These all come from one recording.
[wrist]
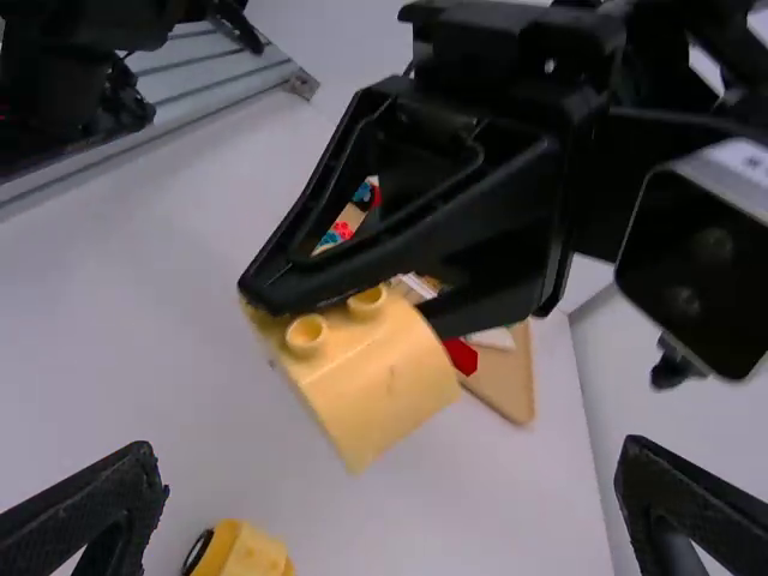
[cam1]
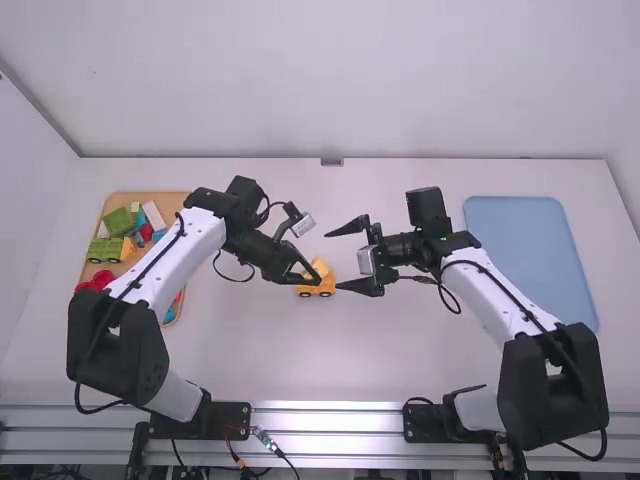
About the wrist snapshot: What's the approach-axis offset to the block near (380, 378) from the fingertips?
The block near (380, 378) is 0.5 inches ahead.
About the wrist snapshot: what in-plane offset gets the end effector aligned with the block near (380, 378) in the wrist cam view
Shift 0.1 inches to the left and 0.5 inches up.
